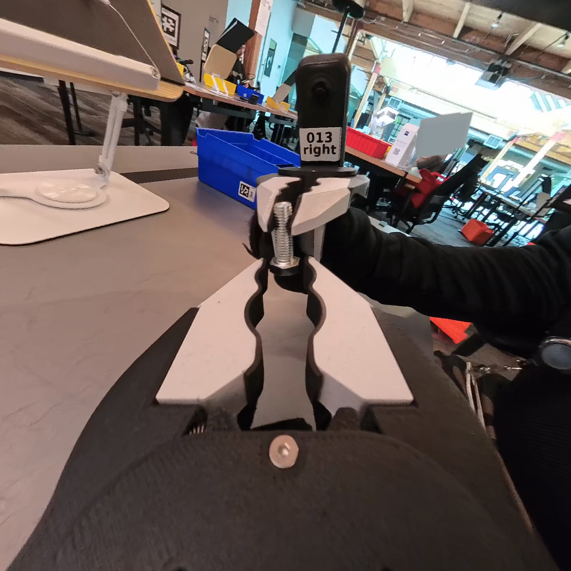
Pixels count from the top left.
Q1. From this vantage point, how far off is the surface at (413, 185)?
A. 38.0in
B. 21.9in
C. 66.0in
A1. C. 66.0in

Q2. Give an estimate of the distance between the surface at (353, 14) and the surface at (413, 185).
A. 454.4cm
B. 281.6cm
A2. B. 281.6cm

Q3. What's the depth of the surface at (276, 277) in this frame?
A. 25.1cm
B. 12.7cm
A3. A. 25.1cm

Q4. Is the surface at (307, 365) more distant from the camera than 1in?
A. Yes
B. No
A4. A. Yes

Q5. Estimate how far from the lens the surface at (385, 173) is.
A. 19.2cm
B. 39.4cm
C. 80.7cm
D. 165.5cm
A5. D. 165.5cm

